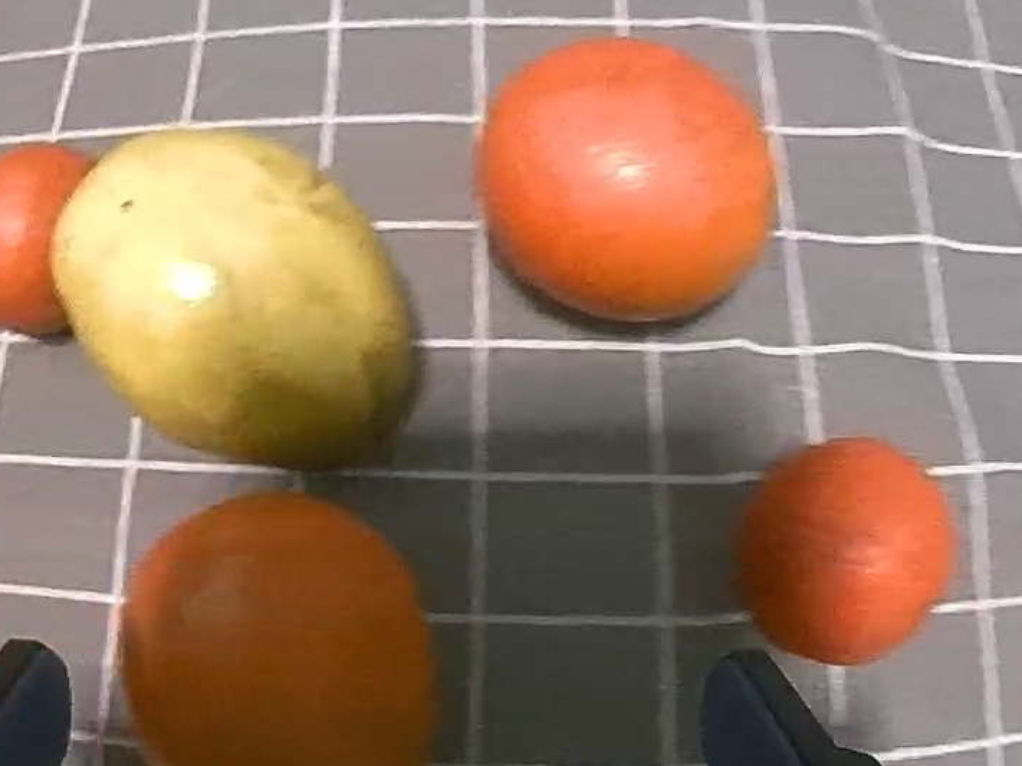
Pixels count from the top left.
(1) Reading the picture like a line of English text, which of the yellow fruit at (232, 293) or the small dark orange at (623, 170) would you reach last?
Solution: the small dark orange
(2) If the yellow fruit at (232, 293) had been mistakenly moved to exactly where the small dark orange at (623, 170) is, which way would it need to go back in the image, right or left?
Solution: left
